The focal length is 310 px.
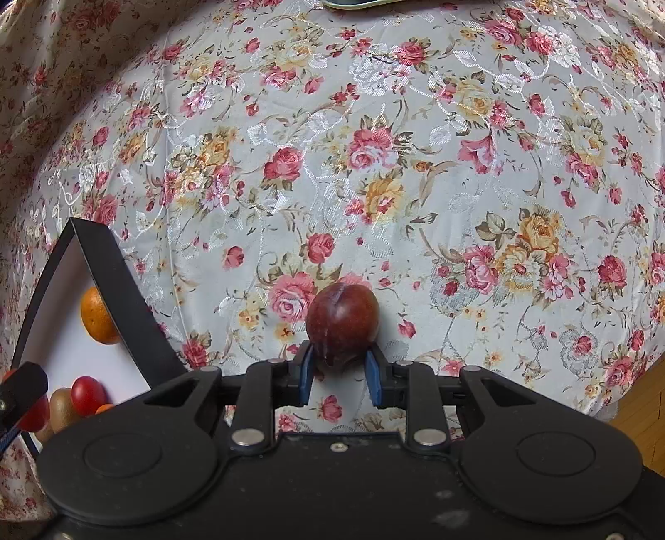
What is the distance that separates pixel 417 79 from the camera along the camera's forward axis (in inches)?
6.29

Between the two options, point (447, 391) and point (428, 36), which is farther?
point (428, 36)

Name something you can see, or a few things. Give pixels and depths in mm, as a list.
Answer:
- cloth [416,187]: 159 mm
- plum [343,318]: 121 mm

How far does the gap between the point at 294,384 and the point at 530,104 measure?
202mm

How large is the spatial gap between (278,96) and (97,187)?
0.170 m

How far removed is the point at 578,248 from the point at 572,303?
32mm

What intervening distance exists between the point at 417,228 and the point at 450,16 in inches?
6.59

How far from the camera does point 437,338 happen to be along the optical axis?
0.155 meters

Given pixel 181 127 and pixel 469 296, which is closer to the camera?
pixel 469 296

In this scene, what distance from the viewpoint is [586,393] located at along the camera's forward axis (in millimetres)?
141

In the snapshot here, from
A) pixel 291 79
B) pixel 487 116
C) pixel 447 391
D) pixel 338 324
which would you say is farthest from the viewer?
pixel 291 79

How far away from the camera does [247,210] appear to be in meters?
0.173

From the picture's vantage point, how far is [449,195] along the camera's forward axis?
6.14 inches

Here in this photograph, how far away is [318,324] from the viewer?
0.405 feet

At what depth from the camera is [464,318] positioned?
0.153m

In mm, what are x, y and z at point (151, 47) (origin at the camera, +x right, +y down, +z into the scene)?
(-186, -222, 200)

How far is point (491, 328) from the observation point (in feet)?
0.495

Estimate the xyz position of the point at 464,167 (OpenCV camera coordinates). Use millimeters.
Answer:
(68, -58, 155)
